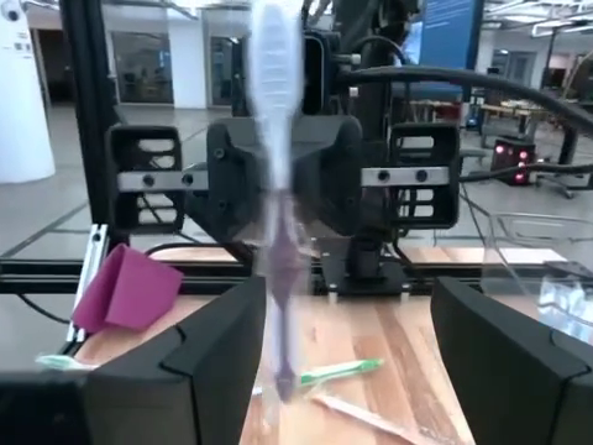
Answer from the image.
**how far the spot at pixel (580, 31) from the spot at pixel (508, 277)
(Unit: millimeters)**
I get 5381 millimeters.

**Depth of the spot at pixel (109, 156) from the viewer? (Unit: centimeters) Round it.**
Close to 21 centimeters.

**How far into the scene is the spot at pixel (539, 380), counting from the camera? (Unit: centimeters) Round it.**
Estimated at 6 centimeters.

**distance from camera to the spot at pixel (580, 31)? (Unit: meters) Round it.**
About 4.49 meters.

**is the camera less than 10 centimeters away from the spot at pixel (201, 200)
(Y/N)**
N

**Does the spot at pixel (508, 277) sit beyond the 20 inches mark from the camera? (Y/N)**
Y

